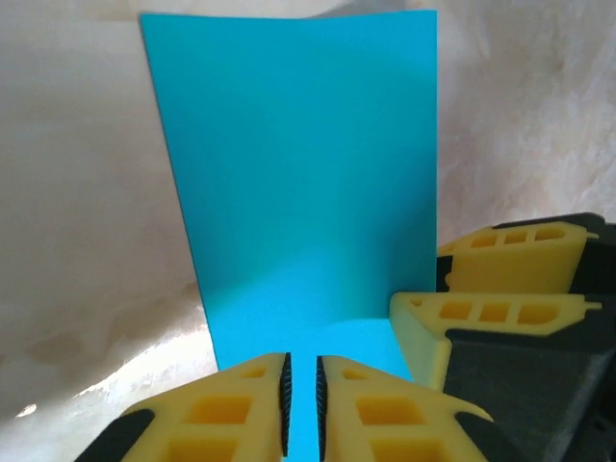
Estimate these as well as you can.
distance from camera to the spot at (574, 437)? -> 102 mm
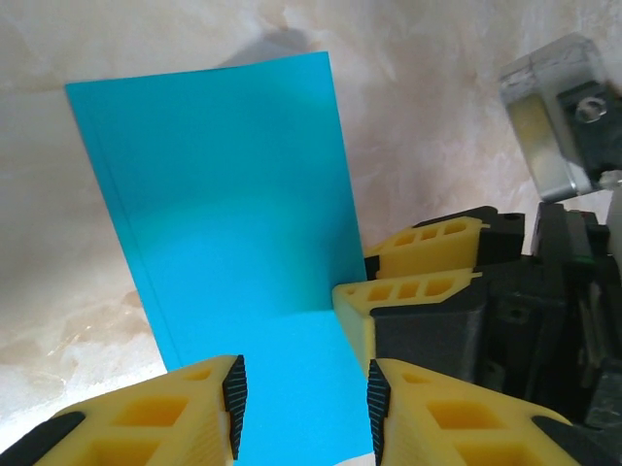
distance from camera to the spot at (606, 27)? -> 401 mm
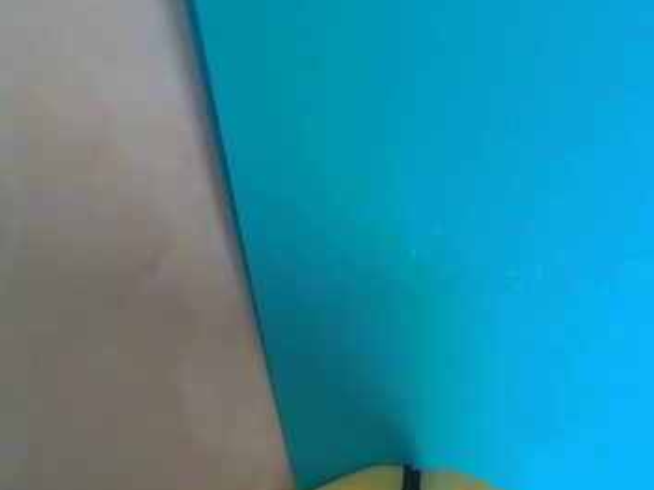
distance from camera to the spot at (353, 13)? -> 83 mm
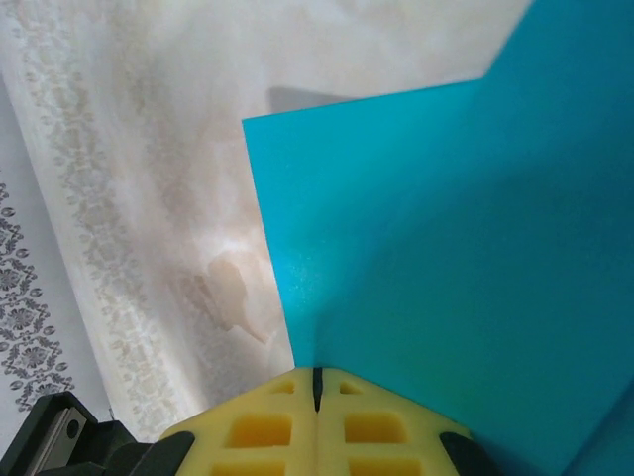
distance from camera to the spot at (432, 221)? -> 66 mm
